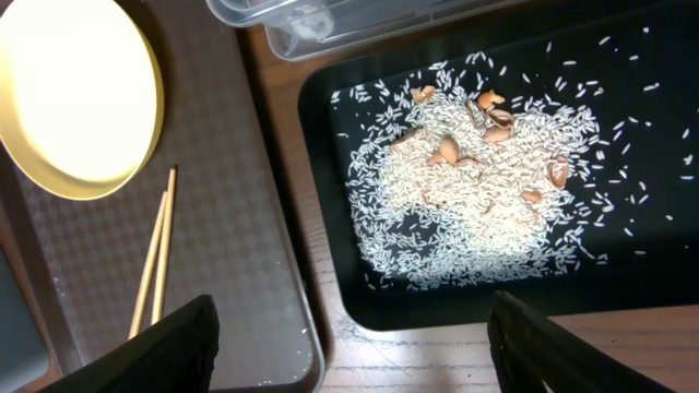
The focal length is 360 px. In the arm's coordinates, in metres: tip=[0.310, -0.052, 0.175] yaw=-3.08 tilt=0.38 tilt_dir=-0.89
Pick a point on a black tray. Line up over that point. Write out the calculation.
Black tray: pixel (649, 282)
Where the gripper would land: (401, 211)
Offset right in the image ≈ 0.164 m
Offset up in the image ≈ -0.038 m
Image right, in the arm's axes = (cos(yaw), sin(yaw)) = (cos(-3.08), sin(-3.08)) = (-0.998, -0.062)
Image up, in the arm's axes = (-sin(yaw), cos(yaw)) = (0.062, -0.998)
Move = offset right × image right + offset up × image up = 0.164 × (-0.998, -0.062) + (-0.038) × (0.062, -0.998) = (-0.166, 0.028) m
Goal = tip + move = (0.310, -0.052) + (-0.166, 0.028) = (0.144, -0.024) m
Distance to move = √((-0.166)² + 0.028²) = 0.168 m
Lined up before the move (within 0.02 m)? 0.168 ≥ 0.02, so no
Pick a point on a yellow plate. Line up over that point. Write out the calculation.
Yellow plate: pixel (81, 81)
Where the gripper would land: (401, 211)
Offset right in the image ≈ -0.292 m
Offset up in the image ≈ 0.110 m
Image right, in the arm's axes = (cos(yaw), sin(yaw)) = (cos(-3.08), sin(-3.08)) = (-0.998, -0.062)
Image up, in the arm's axes = (-sin(yaw), cos(yaw)) = (0.062, -0.998)
Move = offset right × image right + offset up × image up = -0.292 × (-0.998, -0.062) + 0.110 × (0.062, -0.998) = (0.298, -0.092) m
Goal = tip + move = (0.310, -0.052) + (0.298, -0.092) = (0.608, -0.144) m
Distance to move = √(0.298² + (-0.092)²) = 0.312 m
Lined up before the move (within 0.02 m)? 0.312 ≥ 0.02, so no
